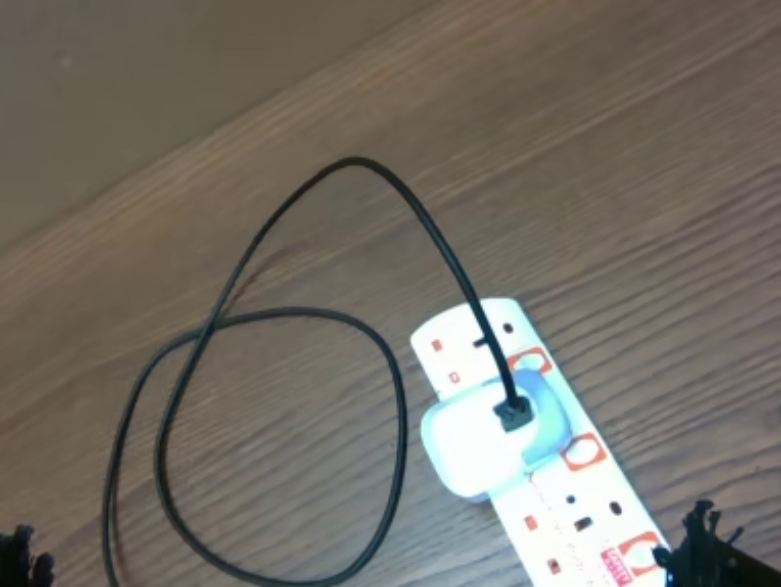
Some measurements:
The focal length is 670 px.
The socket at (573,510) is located two hundred sixty-five millimetres from the end effector's fingertips.
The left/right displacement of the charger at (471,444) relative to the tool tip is fifty-seven millimetres right.
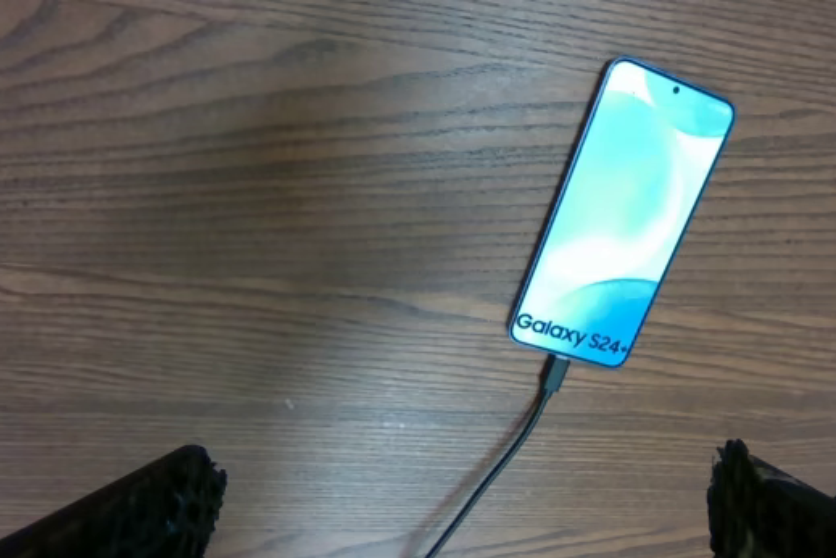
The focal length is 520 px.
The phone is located two hundred twenty-three millimetres from the end effector's fingertips.
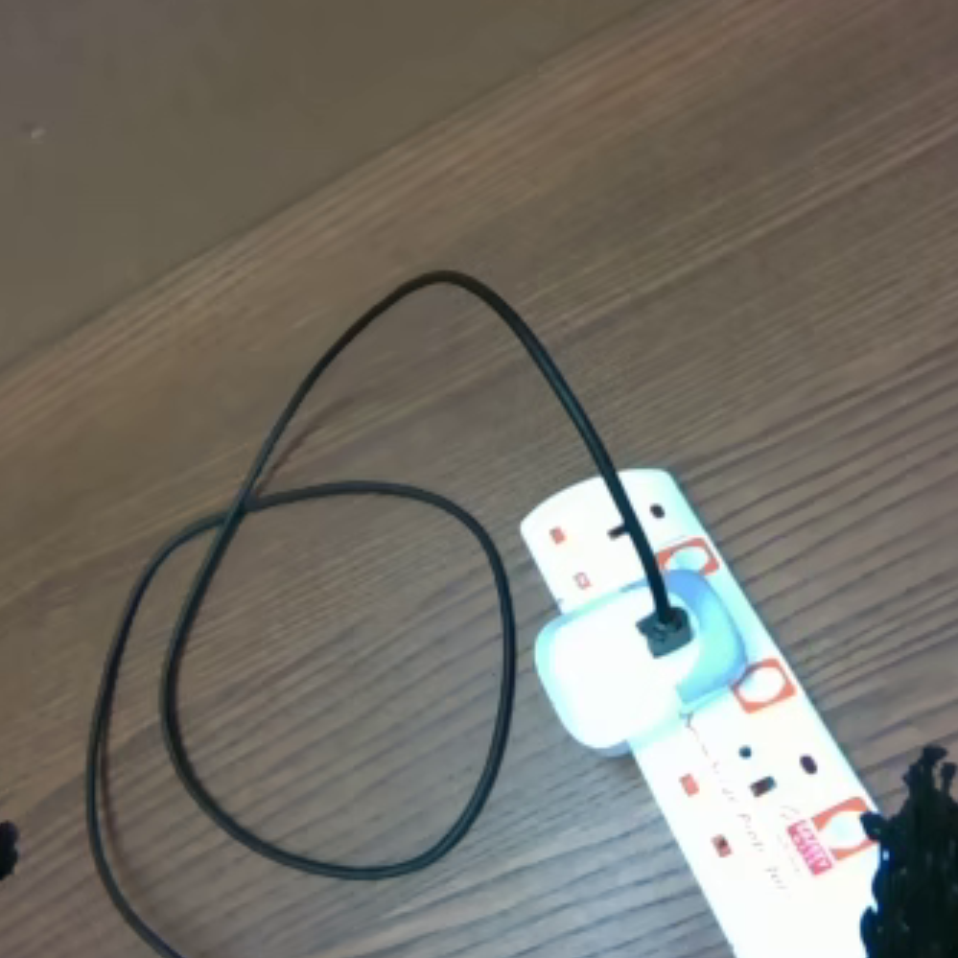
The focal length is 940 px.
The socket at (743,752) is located two hundred sixty-seven millimetres from the end effector's fingertips.
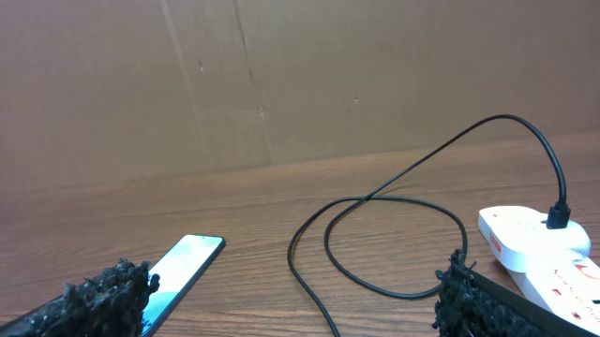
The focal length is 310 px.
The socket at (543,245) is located two hundred seventy-four millimetres from the end effector's fingertips.
